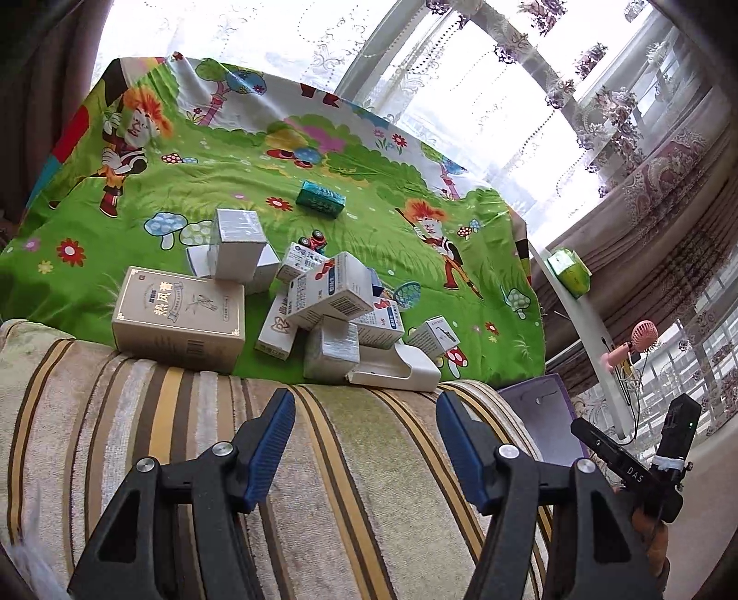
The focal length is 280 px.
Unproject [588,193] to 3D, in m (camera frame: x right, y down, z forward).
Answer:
(0.866, -0.485, 0.762)

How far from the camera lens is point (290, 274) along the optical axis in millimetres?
262

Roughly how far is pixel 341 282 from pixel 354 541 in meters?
0.174

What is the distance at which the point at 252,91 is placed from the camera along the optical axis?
1.333ft

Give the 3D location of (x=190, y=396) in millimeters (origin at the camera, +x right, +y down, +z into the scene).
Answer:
(-96, 43, 133)

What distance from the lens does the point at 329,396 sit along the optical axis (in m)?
0.193

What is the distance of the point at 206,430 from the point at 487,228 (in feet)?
2.146

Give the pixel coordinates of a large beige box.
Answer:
[177,321]

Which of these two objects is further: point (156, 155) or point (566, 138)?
point (566, 138)

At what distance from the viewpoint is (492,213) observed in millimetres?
599

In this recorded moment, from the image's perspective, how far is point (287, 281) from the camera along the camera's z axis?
26.9 cm

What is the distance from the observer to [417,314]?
1.250 feet

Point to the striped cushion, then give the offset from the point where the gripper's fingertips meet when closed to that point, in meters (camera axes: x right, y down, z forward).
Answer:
[360,485], offset (-0.002, 0.050, -0.002)

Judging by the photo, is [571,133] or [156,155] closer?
[156,155]

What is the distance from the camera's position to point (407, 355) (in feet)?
0.860

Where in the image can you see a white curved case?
(396, 369)

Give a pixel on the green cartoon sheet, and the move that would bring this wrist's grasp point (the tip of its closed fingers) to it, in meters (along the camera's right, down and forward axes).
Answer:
(378, 216), offset (0.027, -0.223, 0.370)

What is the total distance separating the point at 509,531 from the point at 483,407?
0.216 m

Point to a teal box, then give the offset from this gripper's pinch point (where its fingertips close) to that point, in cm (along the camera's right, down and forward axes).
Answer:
(320, 200), offset (-6.4, -20.9, 25.7)

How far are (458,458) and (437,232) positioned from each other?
0.571 m

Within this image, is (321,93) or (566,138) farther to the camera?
(566,138)

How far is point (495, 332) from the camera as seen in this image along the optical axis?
466mm
